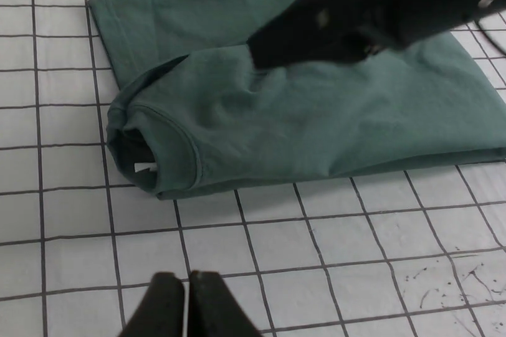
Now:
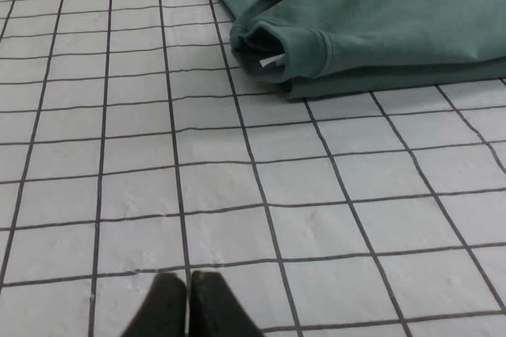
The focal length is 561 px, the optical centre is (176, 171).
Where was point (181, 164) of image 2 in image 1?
[48, 292]
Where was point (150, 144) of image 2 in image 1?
[17, 258]
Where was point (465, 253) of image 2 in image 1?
out of view
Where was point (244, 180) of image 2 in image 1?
[109, 313]
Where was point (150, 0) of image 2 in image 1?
[23, 24]
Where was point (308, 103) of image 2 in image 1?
[177, 202]
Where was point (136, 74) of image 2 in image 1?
[5, 147]
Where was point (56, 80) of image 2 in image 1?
out of view
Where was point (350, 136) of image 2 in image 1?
[210, 251]
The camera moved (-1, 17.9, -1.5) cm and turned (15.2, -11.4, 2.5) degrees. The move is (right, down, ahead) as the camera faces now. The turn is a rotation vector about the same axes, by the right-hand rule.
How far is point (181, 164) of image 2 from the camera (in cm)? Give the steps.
In image 1: (48, 292)
Lens distortion: small
Without the rotation = (48, 292) rotated by (-15.2, 11.4, -2.5) degrees = (165, 460)
Parallax in y = 460 − 164 = 296 px
Pixels from centre = 460 − 171 = 289 px
Depth = (focal length × move down − pixels from centre × move ahead) ÷ parallax = (561 × 17.9 − 289 × (-1.5)) ÷ 296 = (10041.9 − (-433.5)) ÷ 296 = 10475.4 ÷ 296 = 35.4 cm
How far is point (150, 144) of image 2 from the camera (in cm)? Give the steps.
In image 1: (17, 258)
Lens distortion: small
Without the rotation = (17, 258) rotated by (-15.2, 11.4, -2.5) degrees = (133, 420)
Parallax in y = 420 − 144 = 276 px
Pixels from centre = 420 − 171 = 249 px
Depth = (focal length × move down − pixels from centre × move ahead) ÷ parallax = (561 × 17.9 − 249 × (-1.5)) ÷ 276 = (10041.9 − (-373.5)) ÷ 276 = 10415.4 ÷ 276 = 37.7 cm
